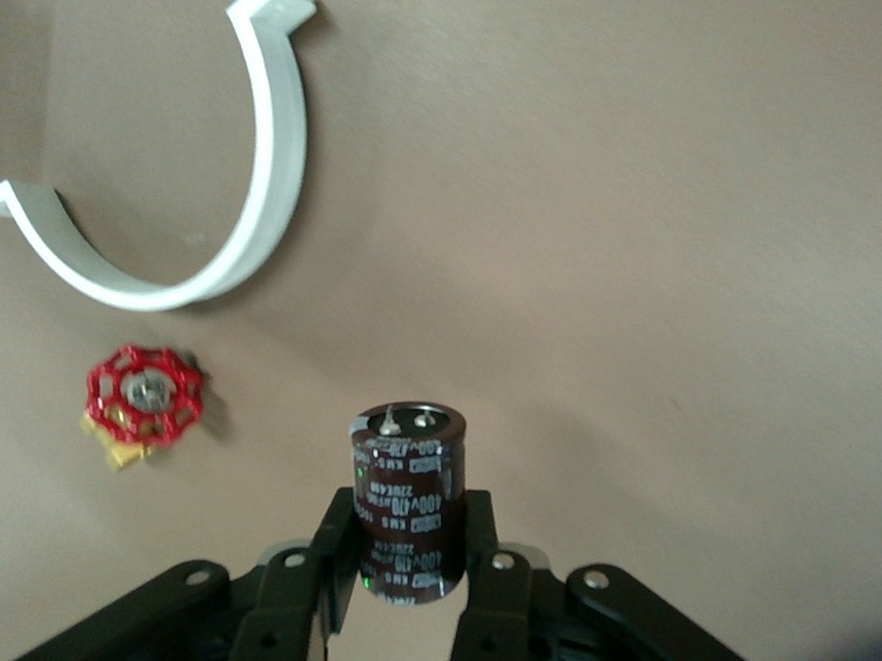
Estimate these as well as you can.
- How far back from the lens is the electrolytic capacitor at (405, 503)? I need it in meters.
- 0.133 m
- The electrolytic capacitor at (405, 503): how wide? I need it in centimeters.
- 2.9 cm
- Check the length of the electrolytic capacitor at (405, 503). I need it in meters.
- 0.052 m
